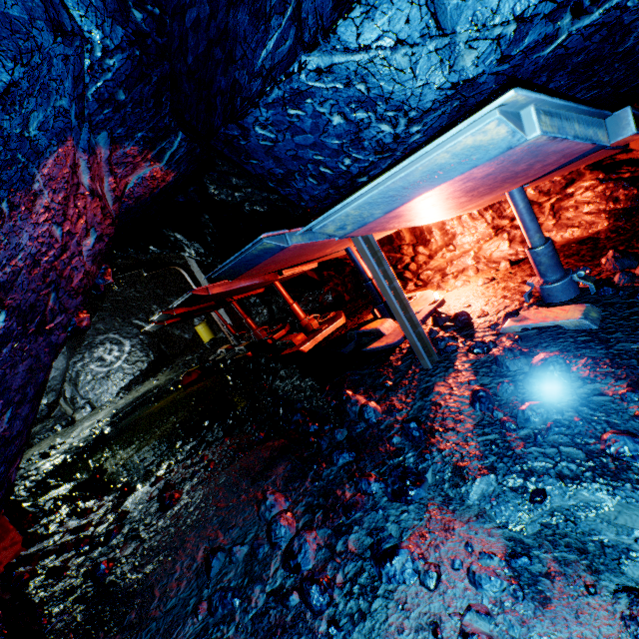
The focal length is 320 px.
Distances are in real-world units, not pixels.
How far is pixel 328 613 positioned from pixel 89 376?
53.4ft

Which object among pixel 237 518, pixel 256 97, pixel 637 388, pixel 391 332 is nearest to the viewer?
pixel 256 97

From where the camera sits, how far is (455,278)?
6.47m

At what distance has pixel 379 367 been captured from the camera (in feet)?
14.4

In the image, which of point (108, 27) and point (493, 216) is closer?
point (108, 27)

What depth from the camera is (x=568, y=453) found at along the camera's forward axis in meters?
2.12

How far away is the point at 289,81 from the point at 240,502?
144 inches

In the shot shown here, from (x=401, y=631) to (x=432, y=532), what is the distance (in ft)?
1.91

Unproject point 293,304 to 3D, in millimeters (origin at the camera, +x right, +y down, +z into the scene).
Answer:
(-644, -377, 7781)

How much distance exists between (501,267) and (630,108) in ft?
11.1

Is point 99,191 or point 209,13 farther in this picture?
point 99,191

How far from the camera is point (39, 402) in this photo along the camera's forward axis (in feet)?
7.39

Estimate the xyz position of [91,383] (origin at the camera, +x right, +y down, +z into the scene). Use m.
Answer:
(-10.22, 2.88, 14.31)

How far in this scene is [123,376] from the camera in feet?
48.1

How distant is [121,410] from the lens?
38.4ft

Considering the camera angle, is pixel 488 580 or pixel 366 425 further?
pixel 366 425

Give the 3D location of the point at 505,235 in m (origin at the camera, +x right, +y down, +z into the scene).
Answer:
(3.38, -1.53, 5.80)

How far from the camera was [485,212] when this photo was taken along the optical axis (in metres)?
5.75

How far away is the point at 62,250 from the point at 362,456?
285 centimetres

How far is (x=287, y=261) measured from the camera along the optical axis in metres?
4.70

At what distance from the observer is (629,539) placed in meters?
1.65

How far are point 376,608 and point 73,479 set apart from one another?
334 inches

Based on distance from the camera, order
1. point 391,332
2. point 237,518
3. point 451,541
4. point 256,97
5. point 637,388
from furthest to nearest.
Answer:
point 391,332
point 237,518
point 637,388
point 451,541
point 256,97
